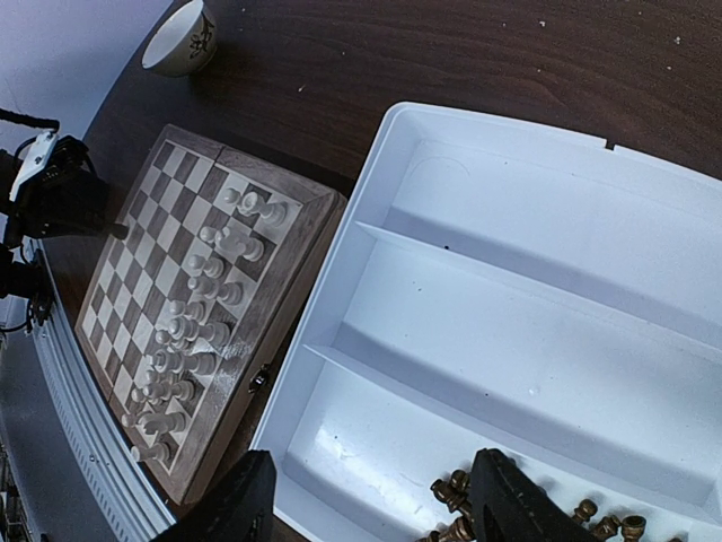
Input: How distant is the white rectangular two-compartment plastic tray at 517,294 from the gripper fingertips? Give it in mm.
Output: 147 mm from the fingertips.
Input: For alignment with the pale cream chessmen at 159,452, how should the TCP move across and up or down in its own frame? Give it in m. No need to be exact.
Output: It's 0.18 m to the left and 0.16 m down in the gripper's frame.
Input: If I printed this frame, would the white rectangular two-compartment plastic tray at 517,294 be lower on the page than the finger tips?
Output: No.
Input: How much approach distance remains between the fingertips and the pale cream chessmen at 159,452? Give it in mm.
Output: Approximately 116 mm.
